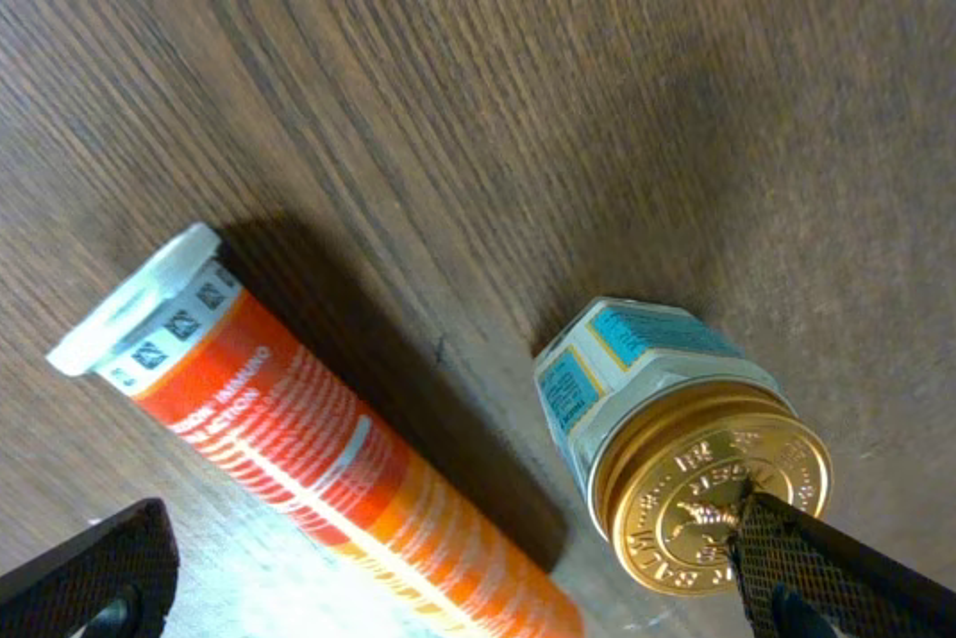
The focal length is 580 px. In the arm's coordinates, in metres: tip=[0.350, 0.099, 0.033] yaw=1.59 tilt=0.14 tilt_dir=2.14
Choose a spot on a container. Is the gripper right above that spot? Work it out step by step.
Container: pixel (183, 340)
Where the gripper would land: (433, 391)
Gap right in the picture ≈ -0.043 m
Gap up in the picture ≈ 0.027 m
Picture right, in the arm's axes = (cos(yaw), sin(yaw)) = (cos(1.59), sin(1.59)) = (-0.019, 1.000)
Picture up, in the arm's axes = (-sin(yaw), cos(yaw)) = (-1.000, -0.019)
Move = gap right × picture right + gap up × picture up = -0.043 × (-0.019, 1.000) + 0.027 × (-1.000, -0.019) = (-0.026, -0.044) m
Target = tip + move = (0.350, 0.099) + (-0.026, -0.044) = (0.324, 0.055) m
Distance to move = √((-0.026)² + (-0.044)²) = 0.051 m
Lined up (within 0.02 m)? 0.051 ≥ 0.02, so no
